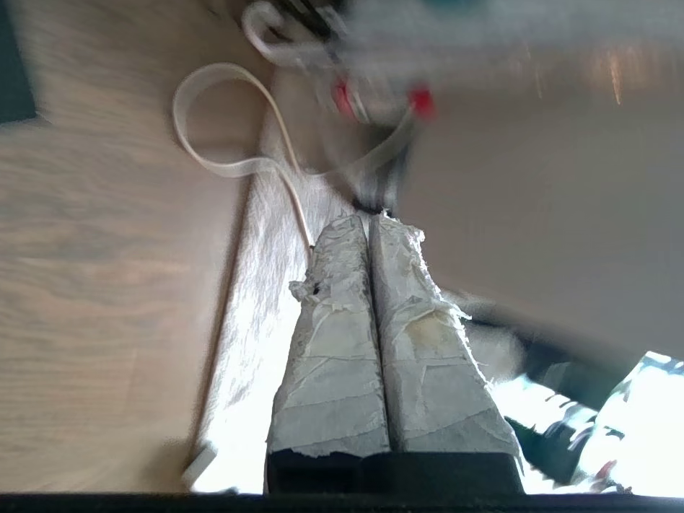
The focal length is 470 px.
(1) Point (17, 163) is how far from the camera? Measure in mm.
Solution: 481
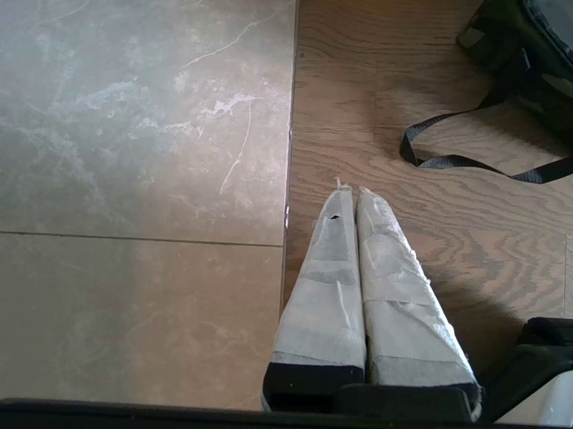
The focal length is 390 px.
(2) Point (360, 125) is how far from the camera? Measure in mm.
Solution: 607
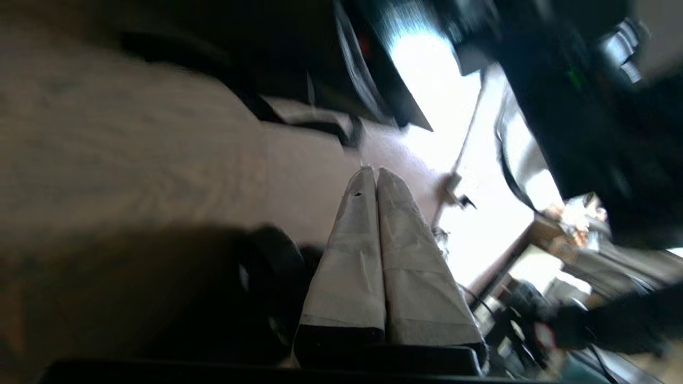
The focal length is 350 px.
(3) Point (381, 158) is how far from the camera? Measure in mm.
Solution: 836
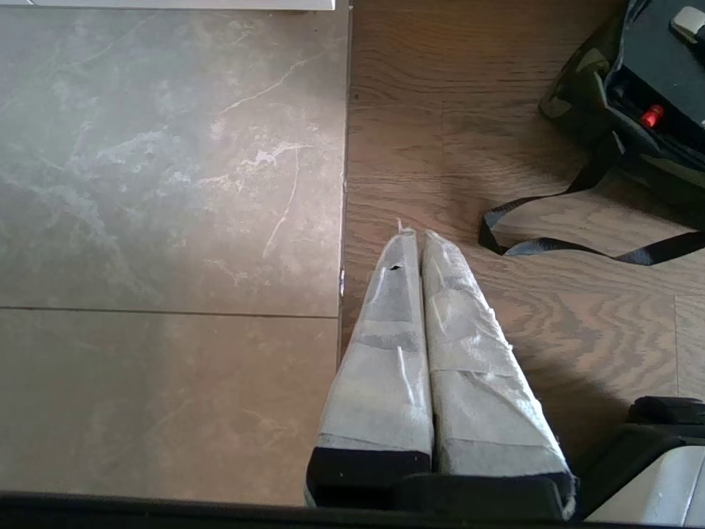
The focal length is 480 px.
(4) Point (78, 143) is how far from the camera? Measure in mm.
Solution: 675
